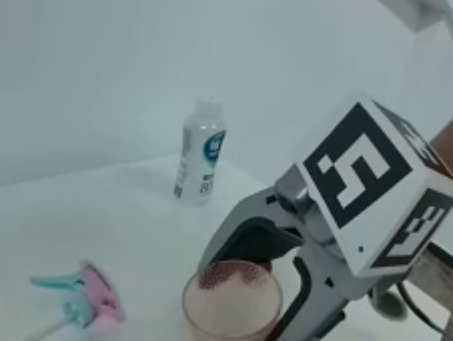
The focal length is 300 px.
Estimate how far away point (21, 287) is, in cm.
32.3
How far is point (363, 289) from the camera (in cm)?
16.7
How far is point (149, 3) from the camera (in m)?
0.490
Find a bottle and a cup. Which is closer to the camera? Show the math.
Bottle: at (203, 133), depth ≈ 45.4 cm
Cup: at (233, 299), depth ≈ 25.1 cm
Compare the depths: 25.1 < 45.4
Closer to the camera: cup
